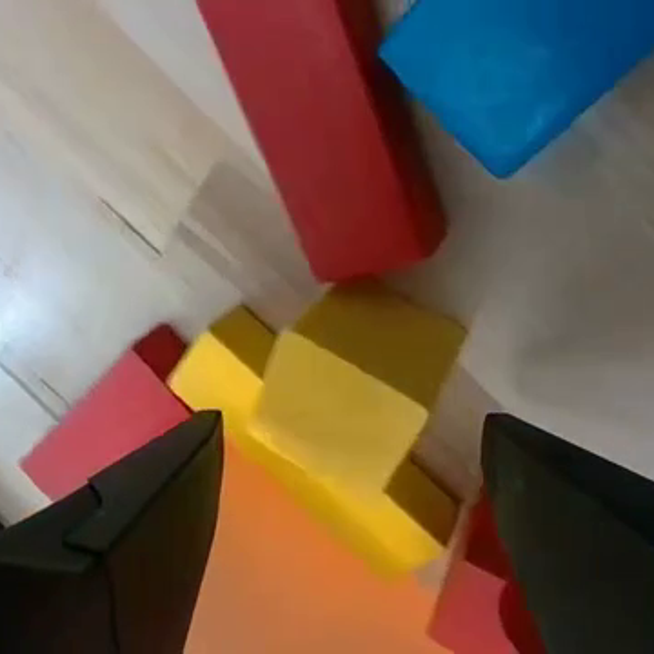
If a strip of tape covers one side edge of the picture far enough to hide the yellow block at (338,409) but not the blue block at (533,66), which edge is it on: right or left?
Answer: left
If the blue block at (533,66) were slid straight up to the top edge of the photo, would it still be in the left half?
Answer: no
